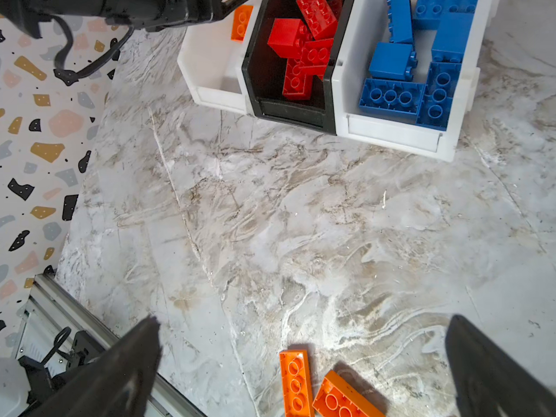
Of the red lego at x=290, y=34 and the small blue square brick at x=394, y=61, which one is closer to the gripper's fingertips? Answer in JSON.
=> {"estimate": "small blue square brick"}
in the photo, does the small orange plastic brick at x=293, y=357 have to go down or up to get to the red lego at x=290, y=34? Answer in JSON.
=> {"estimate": "up"}
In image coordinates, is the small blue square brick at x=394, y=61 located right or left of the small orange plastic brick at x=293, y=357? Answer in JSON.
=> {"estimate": "right"}
